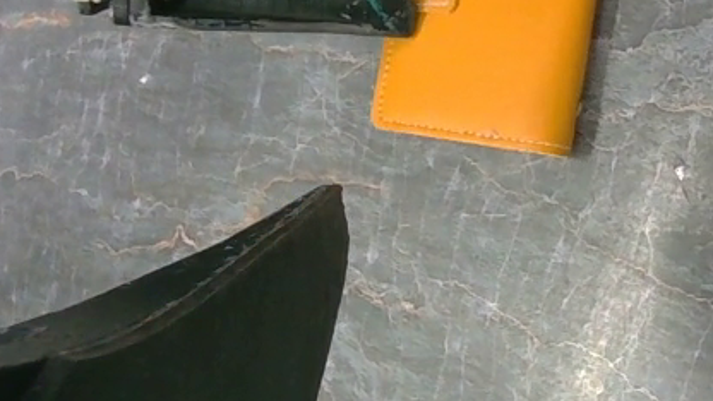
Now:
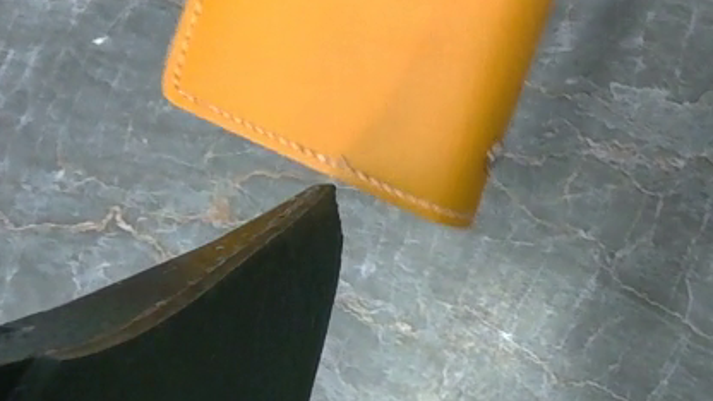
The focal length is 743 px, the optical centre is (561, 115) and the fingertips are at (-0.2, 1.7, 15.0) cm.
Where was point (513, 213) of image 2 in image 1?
[484, 186]
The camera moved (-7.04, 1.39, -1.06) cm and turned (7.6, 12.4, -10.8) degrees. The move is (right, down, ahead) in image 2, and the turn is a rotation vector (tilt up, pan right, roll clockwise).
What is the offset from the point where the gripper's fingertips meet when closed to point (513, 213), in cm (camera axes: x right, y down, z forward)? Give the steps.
Same point in image 1: (484, 186)
Lens distortion: small
Without the rotation = (484, 186) rotated by (-7.6, -12.4, 10.8) degrees = (289, 260)
Shift in x = 289 − 513 = -224 px
Pixels from centre = 289 − 561 = -272 px
Depth = (focal length × move right − pixels from centre × move ahead) / shift = (743 × (-7.04) − (-272) × (-1.06)) / (-224) = (-5230.72 − 288.32) / (-224) = -5519.04 / (-224) = 24.6 cm
Right of the camera = (x − centre x) × depth / focal length = (513 − 561) × 24.6 / 743 = -1.6 cm
Down from the camera = (y − centre y) × depth / focal length = (213 − 115) × 24.6 / 743 = 3.2 cm
From the fingertips = (right, down, depth) − fingertips = (-1.6, 3.2, 24.6) − (-0.2, 1.7, 15.0) = (-1.4, 1.5, 9.6) cm
If I closed now, would that point be between the fingertips? no
